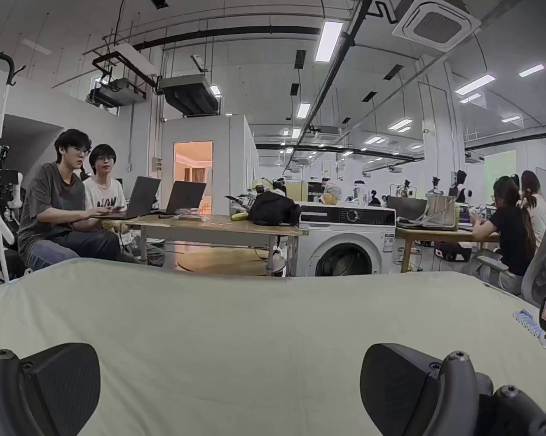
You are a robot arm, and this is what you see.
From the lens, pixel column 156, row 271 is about 33in away.
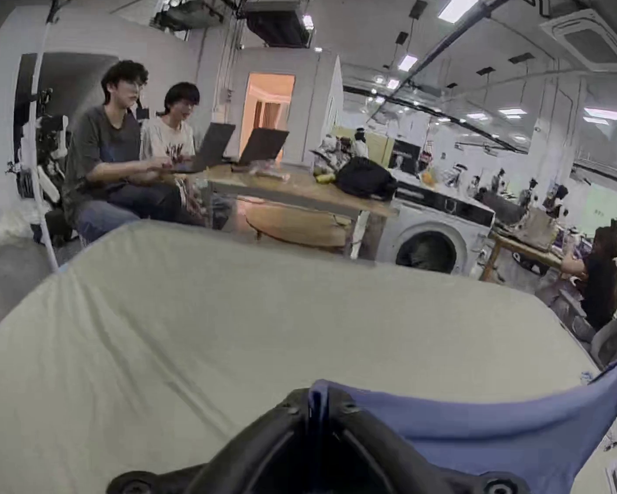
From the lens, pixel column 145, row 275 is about 23in away.
